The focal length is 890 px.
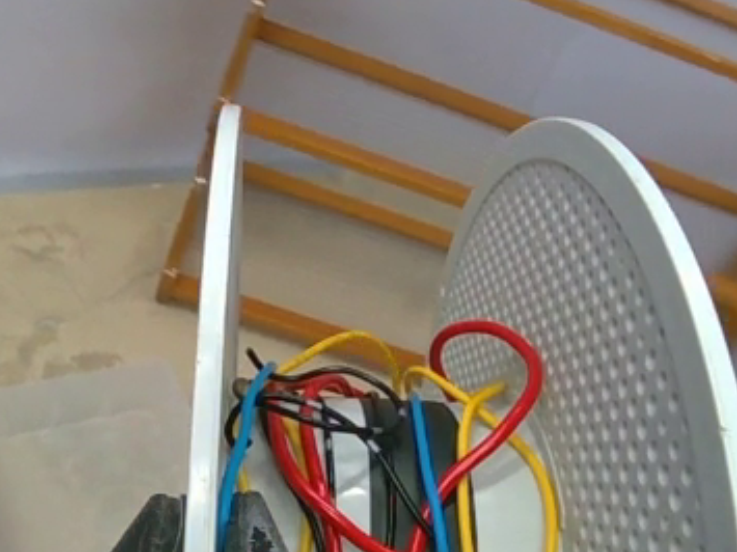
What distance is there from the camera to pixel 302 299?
0.750 m

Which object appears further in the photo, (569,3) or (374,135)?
(374,135)

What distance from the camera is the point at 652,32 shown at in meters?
0.620

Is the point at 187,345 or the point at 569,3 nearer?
the point at 569,3

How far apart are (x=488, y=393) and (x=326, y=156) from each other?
19.09 inches

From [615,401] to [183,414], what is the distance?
52.0 cm

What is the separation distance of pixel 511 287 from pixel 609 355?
4.0 centimetres

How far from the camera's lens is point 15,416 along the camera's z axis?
1.787ft

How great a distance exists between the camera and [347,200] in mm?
837

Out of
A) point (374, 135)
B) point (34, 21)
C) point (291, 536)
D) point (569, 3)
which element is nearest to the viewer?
point (291, 536)

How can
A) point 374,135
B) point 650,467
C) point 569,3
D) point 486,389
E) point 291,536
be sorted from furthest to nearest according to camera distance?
point 374,135, point 569,3, point 486,389, point 291,536, point 650,467

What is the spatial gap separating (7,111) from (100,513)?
1.130 feet

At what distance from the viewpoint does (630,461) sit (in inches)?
5.27

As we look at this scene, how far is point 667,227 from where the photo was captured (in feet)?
0.428

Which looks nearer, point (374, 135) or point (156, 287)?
point (156, 287)

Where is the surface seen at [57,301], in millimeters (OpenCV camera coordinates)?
(-236, 19, 654)

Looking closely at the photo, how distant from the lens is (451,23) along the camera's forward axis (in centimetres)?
85.1

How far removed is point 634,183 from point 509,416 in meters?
0.046

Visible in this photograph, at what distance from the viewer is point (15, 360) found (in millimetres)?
604

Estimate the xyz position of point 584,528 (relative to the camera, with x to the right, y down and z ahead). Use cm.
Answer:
(3.5, 4.1, 14.6)

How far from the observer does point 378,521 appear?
5.93 inches

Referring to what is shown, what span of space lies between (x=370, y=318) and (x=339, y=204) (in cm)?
12.4

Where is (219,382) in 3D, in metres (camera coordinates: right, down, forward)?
(-0.018, 0.013, 0.106)
